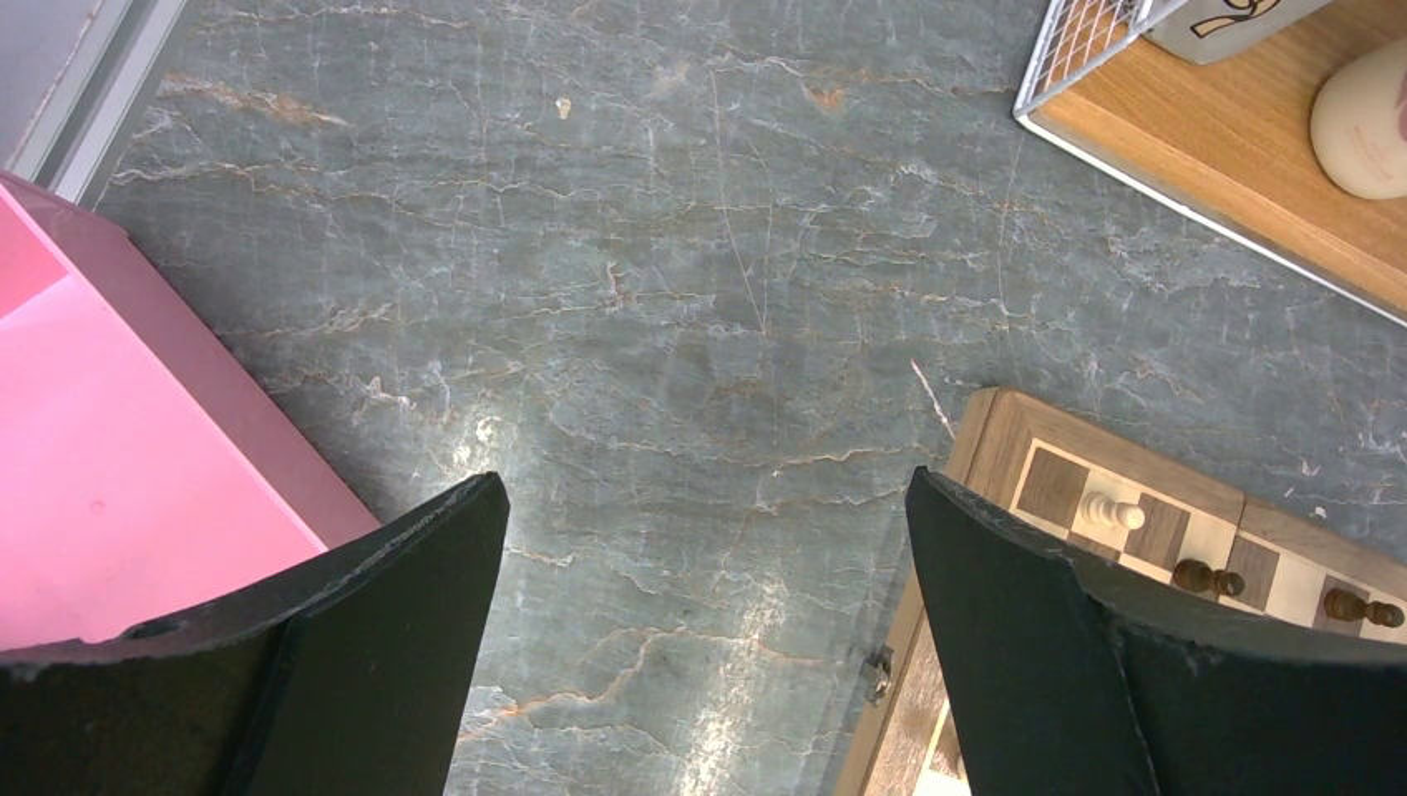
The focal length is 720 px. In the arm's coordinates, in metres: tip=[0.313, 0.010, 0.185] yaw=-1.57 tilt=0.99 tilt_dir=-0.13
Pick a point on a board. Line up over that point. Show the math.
Board: at (1032, 456)
Where the gripper would land: (634, 478)
Offset right in the picture ~ 0.182 m
Offset up in the picture ~ 0.010 m
Picture right, in the arm's axes = (cos(yaw), sin(yaw)) = (cos(-1.57), sin(-1.57)) = (0.001, -1.000)
Picture up, in the arm's axes = (-sin(yaw), cos(yaw)) = (1.000, 0.001)
Move = offset right * picture right + offset up * picture up = 0.182 * (0.001, -1.000) + 0.010 * (1.000, 0.001) = (0.010, -0.182) m
Target = tip + move = (0.313, 0.010) + (0.010, -0.182) = (0.323, -0.172) m
Length of the move = sqrt(0.010**2 + (-0.182)**2) = 0.182 m
Lined up already (within 0.02 m)? 0.182 >= 0.02, so no
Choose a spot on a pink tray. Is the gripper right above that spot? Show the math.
Pink tray: at (173, 496)
Where the gripper would land: (634, 478)
Offset right in the picture ~ -0.182 m
Offset up in the picture ~ -0.007 m
Picture right, in the arm's axes = (cos(yaw), sin(yaw)) = (cos(-1.57), sin(-1.57)) = (0.001, -1.000)
Picture up, in the arm's axes = (-sin(yaw), cos(yaw)) = (1.000, 0.001)
Move = offset right * picture right + offset up * picture up = -0.182 * (0.001, -1.000) + (-0.007) * (1.000, 0.001) = (-0.007, 0.182) m
Target = tip + move = (0.313, 0.010) + (-0.007, 0.182) = (0.306, 0.192) m
Length of the move = sqrt((-0.007)**2 + 0.182**2) = 0.182 m
Lined up (within 0.02 m)? 0.182 >= 0.02, so no
